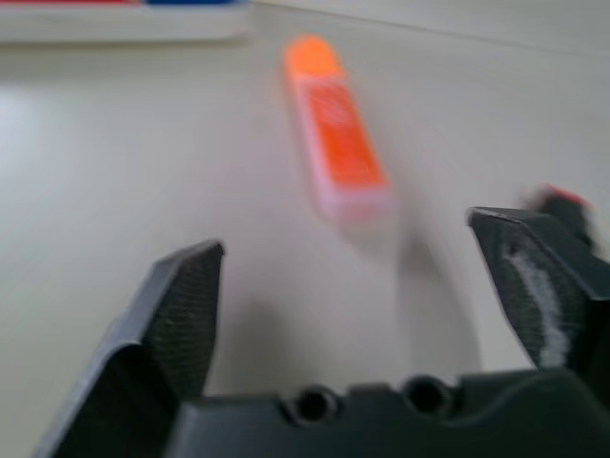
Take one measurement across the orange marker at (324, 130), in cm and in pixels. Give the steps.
True size ~ 2.3 cm
Edges: (304, 135), (360, 122)
Size in the image = sqrt((360 - 304)**2 + (135 - 122)**2) = 57 px
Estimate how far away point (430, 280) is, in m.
0.121
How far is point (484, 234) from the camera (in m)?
0.093
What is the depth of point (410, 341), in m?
0.107
